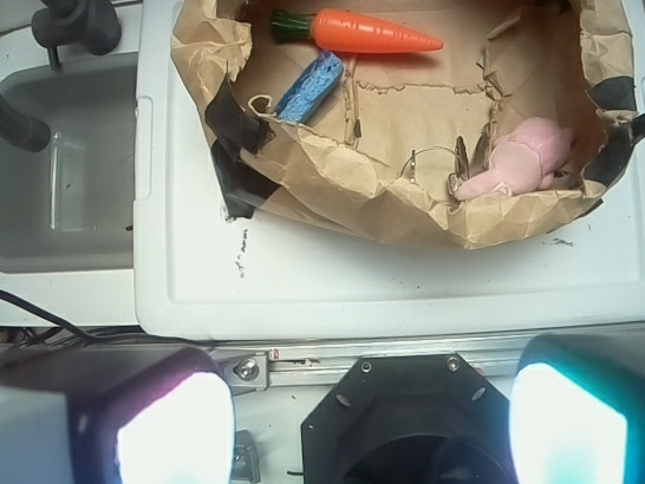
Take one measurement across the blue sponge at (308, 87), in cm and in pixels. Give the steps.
Real span ≈ 2.3 cm
Edges: (298, 79), (323, 100)
Apparent span = √((323 - 298)² + (100 - 79)²) = 33 px
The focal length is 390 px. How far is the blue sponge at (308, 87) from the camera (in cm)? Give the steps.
Distance from the camera = focal length · real span / apparent span = 390 · 2.3 / 33 = 27.2 cm
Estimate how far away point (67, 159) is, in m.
0.328
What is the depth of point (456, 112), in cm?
29.3
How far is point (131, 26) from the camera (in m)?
0.318
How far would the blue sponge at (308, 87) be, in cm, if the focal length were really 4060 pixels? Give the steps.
Distance from the camera = focal length · real span / apparent span = 4060 · 2.3 / 33 = 283.0 cm
